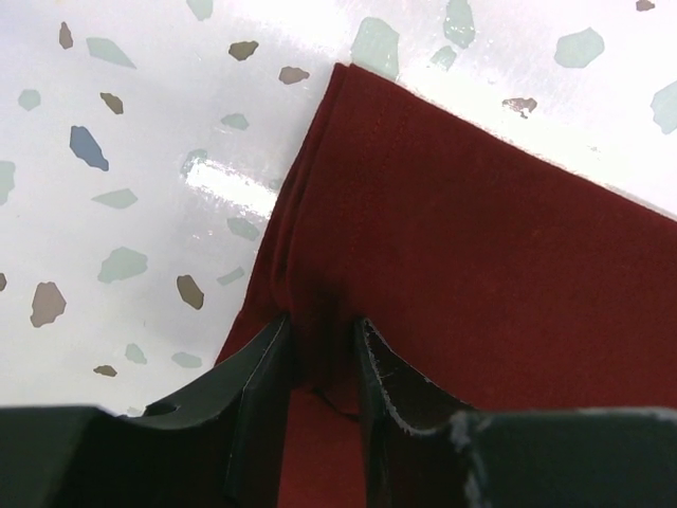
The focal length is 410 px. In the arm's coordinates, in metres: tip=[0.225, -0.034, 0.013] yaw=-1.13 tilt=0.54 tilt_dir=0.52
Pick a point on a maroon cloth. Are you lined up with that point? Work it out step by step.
Maroon cloth: at (520, 283)
Going straight down, the gripper lands at: (322, 325)
Offset right in the picture ≈ 0.069 m
Offset up in the picture ≈ 0.017 m
Picture right, in the arm's axes = (cos(yaw), sin(yaw)) = (cos(-1.13), sin(-1.13)) = (0.427, -0.904)
Picture up, in the arm's axes = (-sin(yaw), cos(yaw)) = (0.904, 0.427)
Move = offset right × picture right + offset up × picture up = 0.069 × (0.427, -0.904) + 0.017 × (0.904, 0.427) = (0.045, -0.055) m
New position = tip + move = (0.225, -0.034) + (0.045, -0.055) = (0.270, -0.089) m
Distance to move = √(0.045² + (-0.055)²) = 0.071 m
Lined up (within 0.02 m)? 0.071 ≥ 0.02, so no
